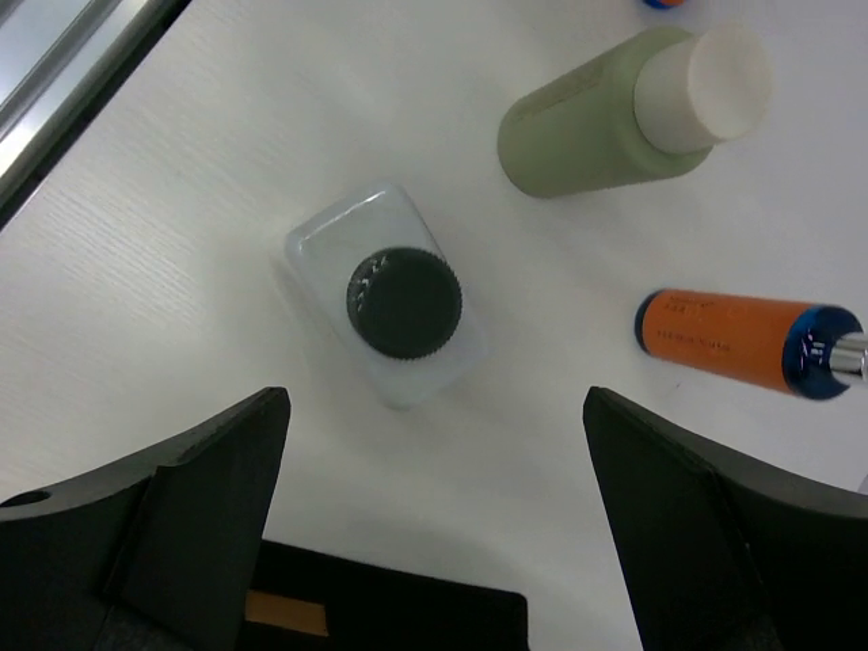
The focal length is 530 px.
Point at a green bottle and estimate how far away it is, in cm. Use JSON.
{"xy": [638, 115], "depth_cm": 23.7}
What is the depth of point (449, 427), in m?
0.370
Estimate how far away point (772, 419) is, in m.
0.476
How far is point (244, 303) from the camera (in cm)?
31.4
